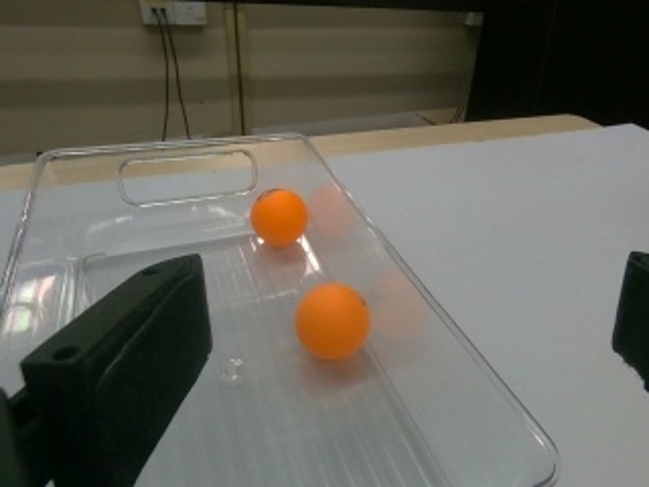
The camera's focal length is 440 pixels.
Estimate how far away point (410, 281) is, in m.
0.191
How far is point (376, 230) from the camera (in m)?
0.217
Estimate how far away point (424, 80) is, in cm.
178.7
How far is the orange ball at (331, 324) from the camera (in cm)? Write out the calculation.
Actual size ≈ 3.8 cm
Endpoints: (331, 283), (331, 358)
Apparent size = 358 - 283 = 75 px
Depth = focal length * actual size / apparent size = 440 * 3.8 / 75 = 22.3 cm
